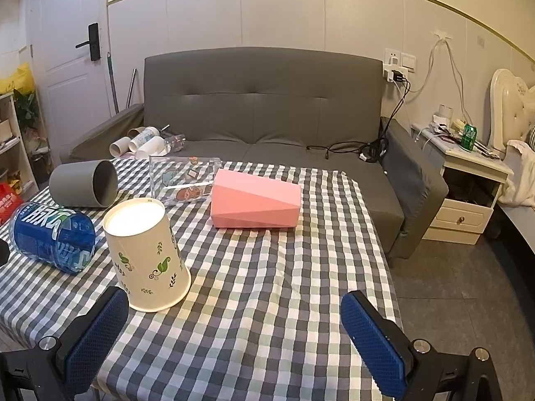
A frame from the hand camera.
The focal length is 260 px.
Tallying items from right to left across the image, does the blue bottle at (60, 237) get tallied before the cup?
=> no
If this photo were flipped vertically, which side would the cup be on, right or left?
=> left
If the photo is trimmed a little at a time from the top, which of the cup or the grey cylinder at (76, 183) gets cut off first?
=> the grey cylinder
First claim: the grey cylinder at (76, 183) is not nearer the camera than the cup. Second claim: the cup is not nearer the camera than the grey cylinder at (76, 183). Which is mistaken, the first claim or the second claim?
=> the second claim
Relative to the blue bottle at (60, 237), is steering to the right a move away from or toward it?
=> away from
